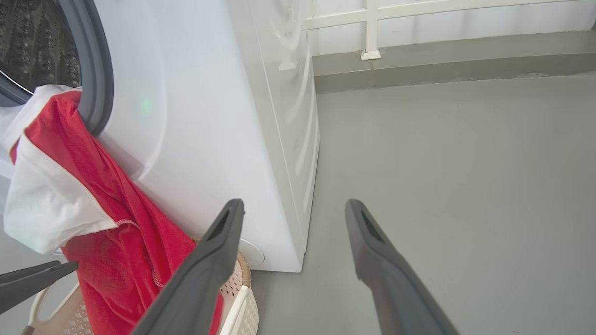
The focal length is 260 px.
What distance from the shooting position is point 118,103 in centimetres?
25.5

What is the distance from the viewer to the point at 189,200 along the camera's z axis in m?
0.323

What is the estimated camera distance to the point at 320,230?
0.531m

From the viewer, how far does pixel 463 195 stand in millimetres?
527

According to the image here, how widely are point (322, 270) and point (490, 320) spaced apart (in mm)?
247

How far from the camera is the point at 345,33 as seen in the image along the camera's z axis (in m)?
1.010

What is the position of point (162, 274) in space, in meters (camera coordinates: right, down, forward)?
(-0.194, 0.153, 0.350)

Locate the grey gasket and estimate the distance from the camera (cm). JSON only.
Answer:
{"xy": [85, 40], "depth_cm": 22.4}

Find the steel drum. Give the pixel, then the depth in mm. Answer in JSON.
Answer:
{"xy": [21, 25], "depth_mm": 471}

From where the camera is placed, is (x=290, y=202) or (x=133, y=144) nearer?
(x=133, y=144)

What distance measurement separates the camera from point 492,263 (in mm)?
399

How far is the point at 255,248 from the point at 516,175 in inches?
21.62

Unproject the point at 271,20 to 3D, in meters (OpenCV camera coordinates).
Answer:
(-0.030, -0.163, 0.296)

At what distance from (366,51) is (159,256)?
3.172 feet

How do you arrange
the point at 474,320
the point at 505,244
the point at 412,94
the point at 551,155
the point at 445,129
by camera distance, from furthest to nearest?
the point at 412,94, the point at 445,129, the point at 551,155, the point at 505,244, the point at 474,320

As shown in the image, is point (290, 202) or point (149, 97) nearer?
point (149, 97)

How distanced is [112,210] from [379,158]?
58.2cm

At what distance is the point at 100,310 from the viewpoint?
1.086 ft

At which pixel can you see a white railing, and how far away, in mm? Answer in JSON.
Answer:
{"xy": [370, 14], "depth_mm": 923}

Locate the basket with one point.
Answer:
[245,301]

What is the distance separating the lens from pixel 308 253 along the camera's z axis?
0.492 m

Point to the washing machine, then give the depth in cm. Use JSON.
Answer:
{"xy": [198, 108], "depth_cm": 24.6}
